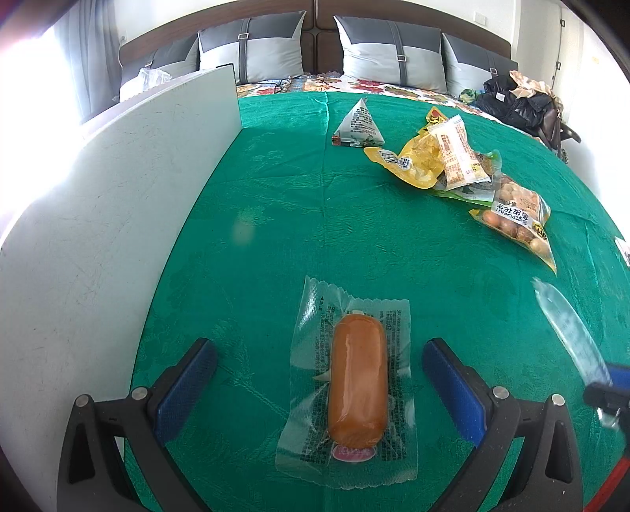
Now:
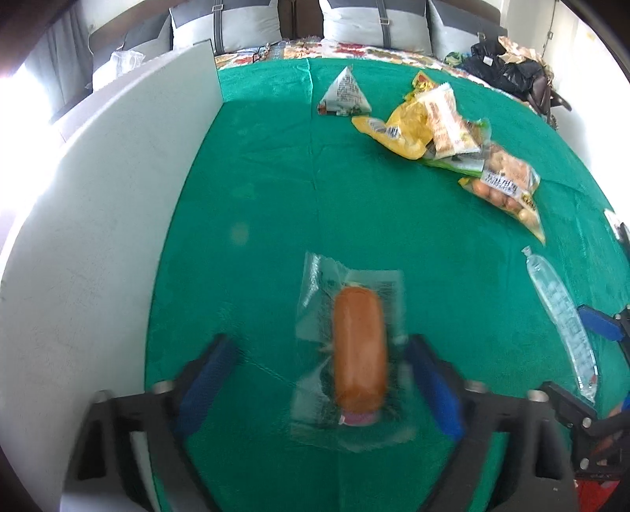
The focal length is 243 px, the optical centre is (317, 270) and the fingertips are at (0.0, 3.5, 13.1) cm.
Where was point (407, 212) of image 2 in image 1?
[416, 241]
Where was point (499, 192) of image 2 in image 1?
[509, 222]
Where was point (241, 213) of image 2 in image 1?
[247, 234]
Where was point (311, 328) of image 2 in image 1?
[307, 355]
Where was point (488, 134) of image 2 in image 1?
[499, 166]
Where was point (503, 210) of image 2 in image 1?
[513, 240]
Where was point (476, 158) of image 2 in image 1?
[487, 189]
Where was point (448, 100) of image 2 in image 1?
[459, 132]
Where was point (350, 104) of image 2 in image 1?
[364, 135]
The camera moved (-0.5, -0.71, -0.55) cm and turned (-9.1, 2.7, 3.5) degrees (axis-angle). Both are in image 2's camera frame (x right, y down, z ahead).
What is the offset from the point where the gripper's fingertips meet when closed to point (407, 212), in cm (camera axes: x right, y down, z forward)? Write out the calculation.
Match in image 1: (416, 241)
Lens distortion: too large to triangulate
Depth by eye ≈ 15.9 cm
Right of the camera ≈ 6.3 cm
Down from the camera ≈ -4.1 cm
Offset = (right, down, depth) − fingertips = (6.3, -4.1, 15.9) − (0.0, 3.5, 13.1) = (6.3, -7.6, 2.8) cm
Between the fingers? no
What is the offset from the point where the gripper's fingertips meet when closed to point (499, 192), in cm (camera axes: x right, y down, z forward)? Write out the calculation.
Match in image 1: (509, 222)
Lens distortion: too large to triangulate
Depth by eye ≈ 14.9 cm
Right of the camera ≈ 14.7 cm
Down from the camera ≈ -6.4 cm
Offset = (right, down, depth) − fingertips = (14.7, -6.4, 14.9) − (0.0, 3.5, 13.1) = (14.7, -9.9, 1.8) cm
Between the fingers? no
